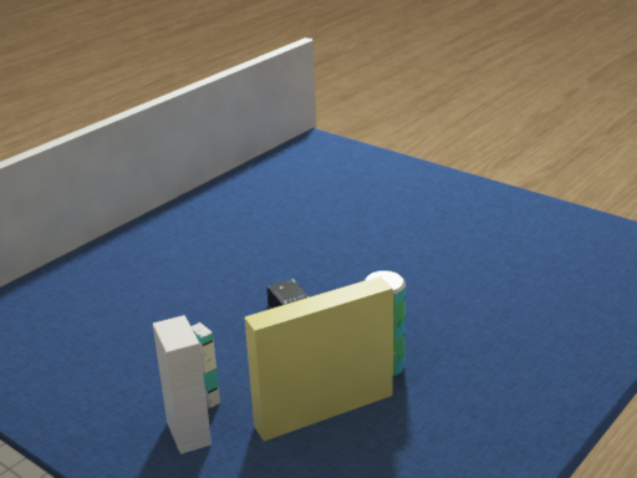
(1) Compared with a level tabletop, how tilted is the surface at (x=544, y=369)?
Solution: 0 degrees.
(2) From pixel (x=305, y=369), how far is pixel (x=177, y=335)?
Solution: 155 millimeters.
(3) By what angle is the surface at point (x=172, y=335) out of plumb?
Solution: 90 degrees.
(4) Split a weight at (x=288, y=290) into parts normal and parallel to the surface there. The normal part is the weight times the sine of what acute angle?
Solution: 90 degrees.
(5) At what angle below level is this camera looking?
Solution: 30 degrees.
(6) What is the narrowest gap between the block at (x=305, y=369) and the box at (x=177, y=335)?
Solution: 57 millimeters.
